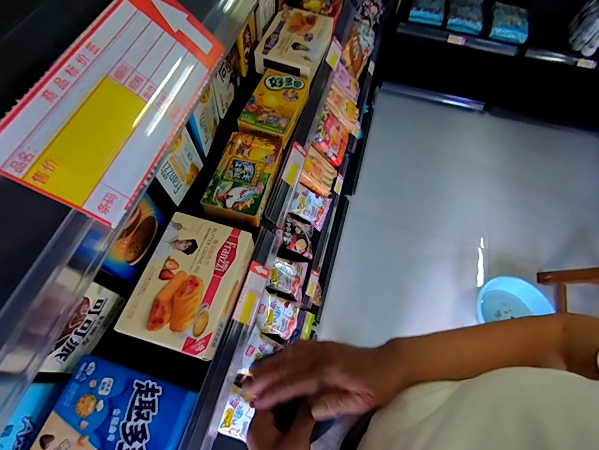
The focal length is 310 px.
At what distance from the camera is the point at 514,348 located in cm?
35.7

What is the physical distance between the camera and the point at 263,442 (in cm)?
30.9

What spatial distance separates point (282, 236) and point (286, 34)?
595mm

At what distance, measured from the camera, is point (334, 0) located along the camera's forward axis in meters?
0.75

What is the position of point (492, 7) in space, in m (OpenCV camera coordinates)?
(1.132, -1.276, 1.839)

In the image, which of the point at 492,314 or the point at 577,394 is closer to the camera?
the point at 577,394

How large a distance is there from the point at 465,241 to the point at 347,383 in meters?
1.92

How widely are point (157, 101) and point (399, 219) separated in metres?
2.06

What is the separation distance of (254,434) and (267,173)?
0.35 meters

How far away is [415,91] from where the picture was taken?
80.26 inches

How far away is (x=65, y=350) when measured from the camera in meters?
0.37

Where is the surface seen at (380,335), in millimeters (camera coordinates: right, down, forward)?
(480, 650, 1849)

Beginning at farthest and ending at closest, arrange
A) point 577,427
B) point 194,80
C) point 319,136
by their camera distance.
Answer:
point 319,136 → point 577,427 → point 194,80

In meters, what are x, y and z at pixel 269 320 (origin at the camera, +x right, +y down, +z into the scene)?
(-0.089, 0.285, 0.934)

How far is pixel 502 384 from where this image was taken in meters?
0.27

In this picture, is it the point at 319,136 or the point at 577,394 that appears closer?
the point at 577,394

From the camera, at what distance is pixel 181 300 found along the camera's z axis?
40.4cm

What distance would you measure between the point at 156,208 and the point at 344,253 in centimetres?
168.2

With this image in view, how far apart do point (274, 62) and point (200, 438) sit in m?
0.65

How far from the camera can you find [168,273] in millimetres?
417

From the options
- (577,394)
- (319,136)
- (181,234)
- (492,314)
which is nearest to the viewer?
(577,394)

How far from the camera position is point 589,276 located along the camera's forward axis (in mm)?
1351

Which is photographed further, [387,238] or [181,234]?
[387,238]
